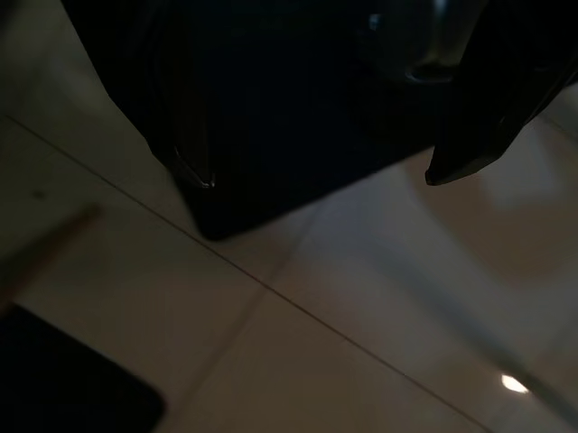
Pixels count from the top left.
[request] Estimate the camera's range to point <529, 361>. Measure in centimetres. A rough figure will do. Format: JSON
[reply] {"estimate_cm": 87}
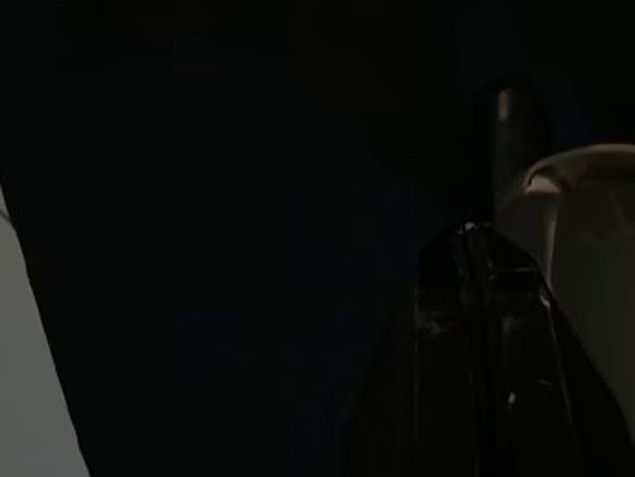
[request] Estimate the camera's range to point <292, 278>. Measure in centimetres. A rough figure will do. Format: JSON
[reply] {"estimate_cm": 68}
